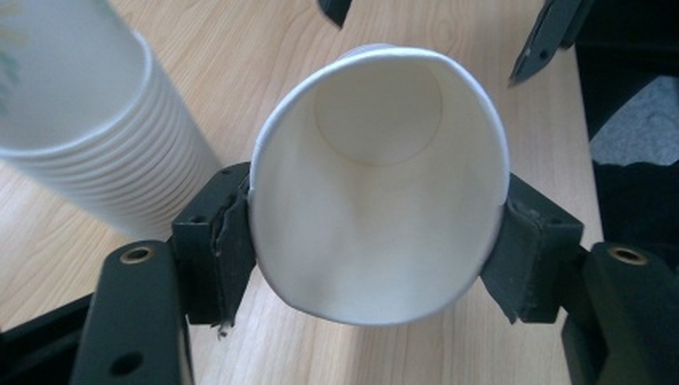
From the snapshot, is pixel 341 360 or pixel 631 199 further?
pixel 631 199

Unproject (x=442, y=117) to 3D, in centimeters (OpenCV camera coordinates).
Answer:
(4.0, -2.9, 13.5)

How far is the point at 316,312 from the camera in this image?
93 mm

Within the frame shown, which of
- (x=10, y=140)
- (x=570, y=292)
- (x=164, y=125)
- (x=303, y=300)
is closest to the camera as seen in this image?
(x=570, y=292)

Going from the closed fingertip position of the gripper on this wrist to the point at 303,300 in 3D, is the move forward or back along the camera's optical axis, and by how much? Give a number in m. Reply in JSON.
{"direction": "back", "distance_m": 0.018}

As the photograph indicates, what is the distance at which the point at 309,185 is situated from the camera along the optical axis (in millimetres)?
125

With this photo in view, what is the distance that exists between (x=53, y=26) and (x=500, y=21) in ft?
1.026

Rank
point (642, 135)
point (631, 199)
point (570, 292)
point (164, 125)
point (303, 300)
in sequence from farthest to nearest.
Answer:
point (642, 135) → point (631, 199) → point (164, 125) → point (303, 300) → point (570, 292)

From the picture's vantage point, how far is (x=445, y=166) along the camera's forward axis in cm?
12.1

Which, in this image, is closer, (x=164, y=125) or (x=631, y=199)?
(x=164, y=125)

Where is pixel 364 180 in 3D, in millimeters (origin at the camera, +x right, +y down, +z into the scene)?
(11, -5, 150)

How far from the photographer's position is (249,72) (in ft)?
0.895

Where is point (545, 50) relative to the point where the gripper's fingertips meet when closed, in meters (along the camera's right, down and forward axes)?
(0.065, -0.054, 0.015)

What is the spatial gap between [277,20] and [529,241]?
0.966ft

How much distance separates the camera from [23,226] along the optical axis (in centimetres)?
21.6

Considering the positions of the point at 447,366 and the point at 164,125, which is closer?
the point at 164,125

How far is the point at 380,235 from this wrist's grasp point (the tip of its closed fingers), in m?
0.015

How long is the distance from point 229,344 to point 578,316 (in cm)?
16.5

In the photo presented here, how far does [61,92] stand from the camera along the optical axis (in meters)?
0.110

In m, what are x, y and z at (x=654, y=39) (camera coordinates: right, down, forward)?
(0.262, -0.128, 0.288)

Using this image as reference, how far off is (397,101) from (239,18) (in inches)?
9.11

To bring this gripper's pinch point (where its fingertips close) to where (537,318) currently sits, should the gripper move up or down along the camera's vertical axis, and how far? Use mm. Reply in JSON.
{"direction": "down", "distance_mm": 27}

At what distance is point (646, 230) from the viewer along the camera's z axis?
23.7cm

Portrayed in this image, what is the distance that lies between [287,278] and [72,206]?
204 millimetres

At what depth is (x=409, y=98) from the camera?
136 millimetres

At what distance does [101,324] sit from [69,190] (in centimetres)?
11.6

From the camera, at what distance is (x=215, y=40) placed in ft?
0.954
